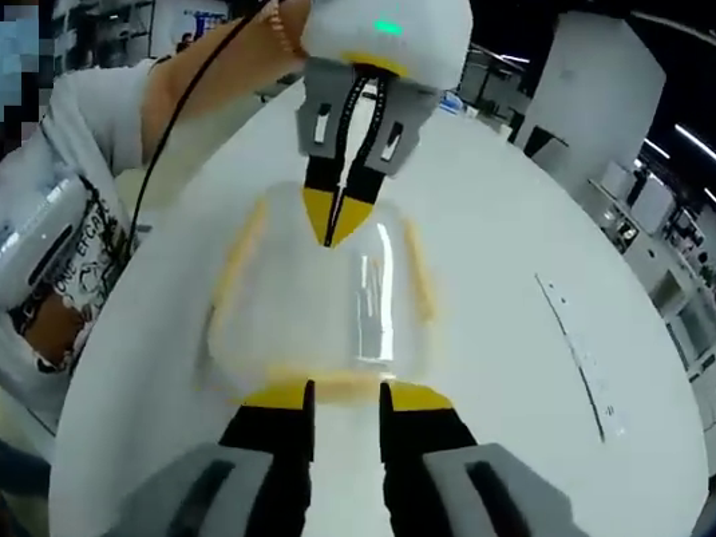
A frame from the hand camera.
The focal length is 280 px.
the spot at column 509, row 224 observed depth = 51 cm.
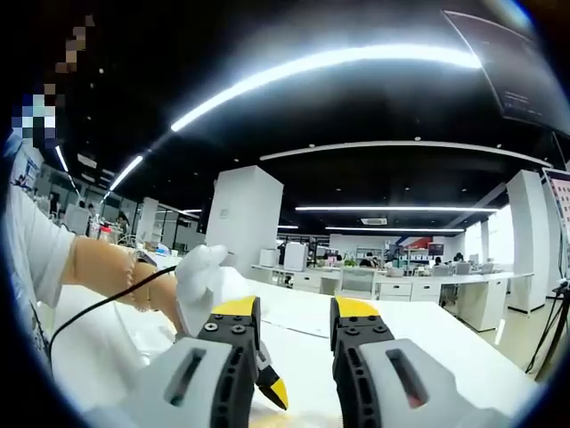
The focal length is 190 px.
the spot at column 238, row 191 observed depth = 342 cm.
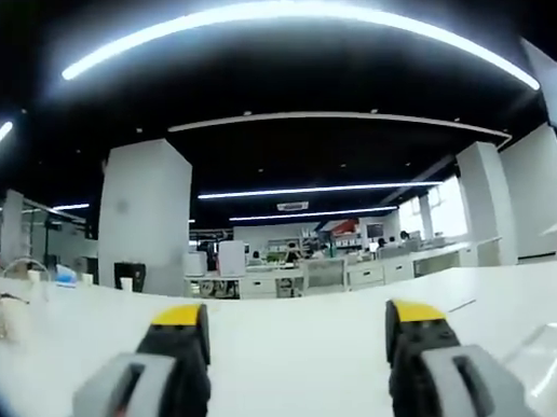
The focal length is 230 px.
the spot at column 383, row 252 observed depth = 418 cm.
